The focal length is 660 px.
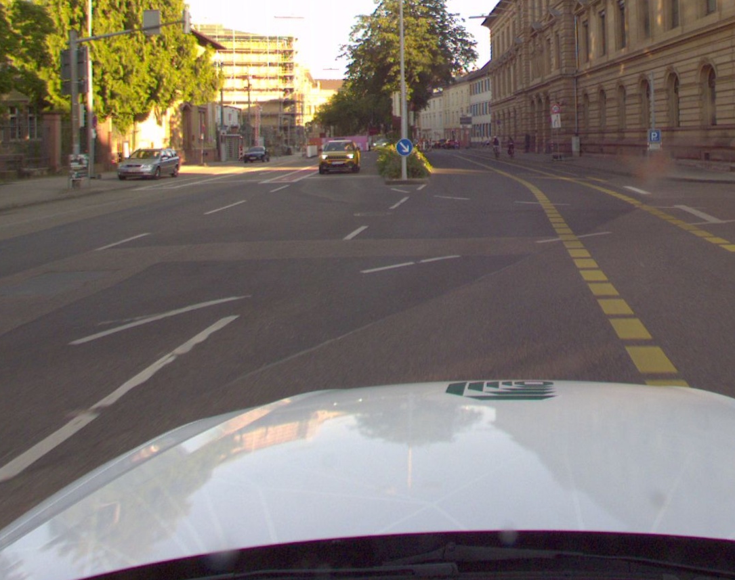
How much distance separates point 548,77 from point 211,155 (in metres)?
30.2

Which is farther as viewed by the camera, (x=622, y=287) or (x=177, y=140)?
(x=177, y=140)

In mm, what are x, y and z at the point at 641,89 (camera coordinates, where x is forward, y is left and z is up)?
(31233, -14296, 9988)

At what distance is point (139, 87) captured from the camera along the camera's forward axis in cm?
4054

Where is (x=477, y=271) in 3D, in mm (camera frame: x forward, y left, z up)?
(7590, -1298, 194)

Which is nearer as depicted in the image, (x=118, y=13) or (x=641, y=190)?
(x=641, y=190)

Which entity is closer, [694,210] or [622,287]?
[622,287]

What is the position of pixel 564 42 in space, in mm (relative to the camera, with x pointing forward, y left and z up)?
(41793, -13609, 16555)

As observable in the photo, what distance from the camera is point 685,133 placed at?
26.3 m

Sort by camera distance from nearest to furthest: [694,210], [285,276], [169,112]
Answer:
[285,276] → [694,210] → [169,112]

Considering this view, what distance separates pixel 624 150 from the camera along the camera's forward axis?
33.8 metres

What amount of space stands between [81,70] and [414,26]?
14.5 m

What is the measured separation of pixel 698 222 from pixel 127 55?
34444 mm

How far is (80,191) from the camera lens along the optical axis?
24928 millimetres

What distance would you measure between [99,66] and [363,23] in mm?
14390

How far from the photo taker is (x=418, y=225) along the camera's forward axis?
11.9 m

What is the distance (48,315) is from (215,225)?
21.5ft

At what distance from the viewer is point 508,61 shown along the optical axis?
66.3 metres

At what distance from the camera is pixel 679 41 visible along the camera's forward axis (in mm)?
25573

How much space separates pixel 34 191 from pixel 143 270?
19.2 metres

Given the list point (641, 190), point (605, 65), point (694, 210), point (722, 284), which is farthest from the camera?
point (605, 65)

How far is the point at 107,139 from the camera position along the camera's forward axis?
4017cm

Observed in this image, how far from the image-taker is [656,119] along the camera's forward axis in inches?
1155
